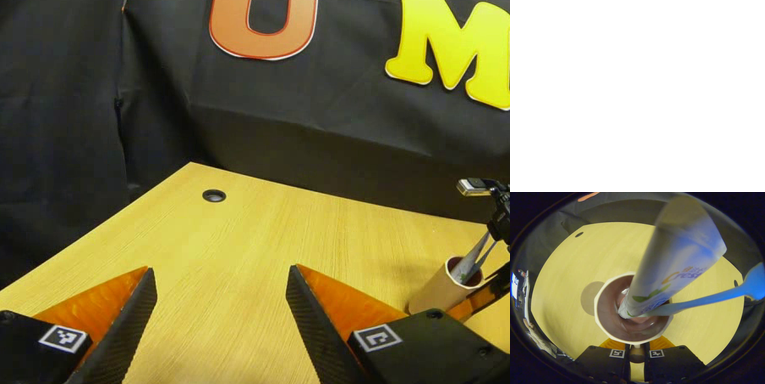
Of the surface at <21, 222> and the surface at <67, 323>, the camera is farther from the surface at <21, 222>.
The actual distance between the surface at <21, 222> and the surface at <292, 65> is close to 85.1 centimetres.
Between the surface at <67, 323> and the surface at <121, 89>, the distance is 73.4 centimetres.
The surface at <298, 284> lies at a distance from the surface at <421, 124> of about 56.1 centimetres.
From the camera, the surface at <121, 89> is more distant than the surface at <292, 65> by 9.3 centimetres.
